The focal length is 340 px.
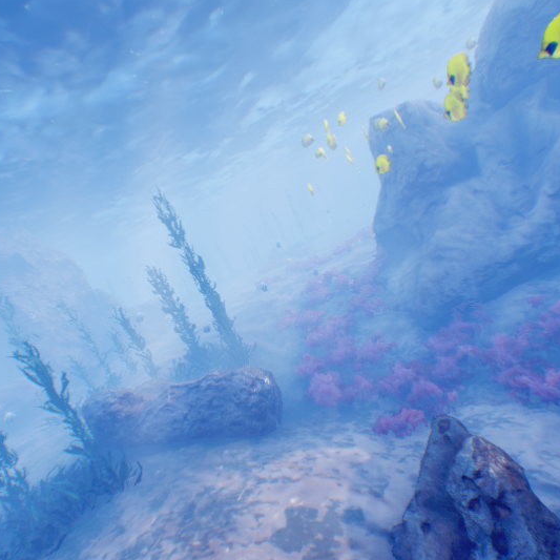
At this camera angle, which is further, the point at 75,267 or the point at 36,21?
the point at 75,267

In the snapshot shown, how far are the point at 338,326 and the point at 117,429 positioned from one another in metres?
9.84

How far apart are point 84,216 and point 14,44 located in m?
23.4

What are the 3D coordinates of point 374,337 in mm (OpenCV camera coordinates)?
(3825, 2406, 13991)

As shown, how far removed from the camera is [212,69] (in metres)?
17.5

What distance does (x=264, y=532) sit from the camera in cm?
547

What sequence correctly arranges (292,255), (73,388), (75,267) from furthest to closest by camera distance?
(292,255) > (75,267) > (73,388)

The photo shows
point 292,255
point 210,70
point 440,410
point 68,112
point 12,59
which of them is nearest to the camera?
point 440,410

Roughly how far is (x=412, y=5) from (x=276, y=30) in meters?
10.7

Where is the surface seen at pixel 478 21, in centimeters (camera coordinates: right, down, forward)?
(1755, -2297, 3211)

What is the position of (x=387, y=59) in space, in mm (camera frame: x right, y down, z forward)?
(8914, -18563, 29787)

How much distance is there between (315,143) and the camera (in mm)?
52266

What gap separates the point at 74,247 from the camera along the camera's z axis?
41.5m

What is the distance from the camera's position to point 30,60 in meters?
11.1

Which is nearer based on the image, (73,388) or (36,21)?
(36,21)

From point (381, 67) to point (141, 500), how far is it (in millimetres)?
36020

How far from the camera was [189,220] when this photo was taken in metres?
68.3

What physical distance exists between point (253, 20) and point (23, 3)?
9275 millimetres

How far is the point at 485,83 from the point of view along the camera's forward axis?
12937 mm

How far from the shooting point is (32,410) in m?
19.3

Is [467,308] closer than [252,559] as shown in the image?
No

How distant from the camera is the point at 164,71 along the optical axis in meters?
15.5

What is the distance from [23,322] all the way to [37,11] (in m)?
18.6
